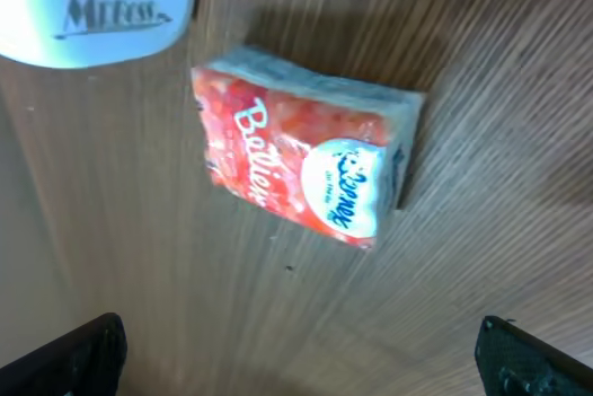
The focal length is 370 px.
Which of the scanner or the packet at pixel (304,148) has the larger y coordinate if y increases upward in the image? -> The scanner
If the image were rotated by 180 degrees, would the scanner lie to the left or right of the packet at pixel (304,148)? -> Right
Which side edge of the image, right or left, would the scanner reach if pushed sideways along the longest route out? -> Right
A caption banner slides in from one edge of the photo. From which edge, bottom or top, must it come to cover the packet at pixel (304,148) before the scanner? -> Bottom
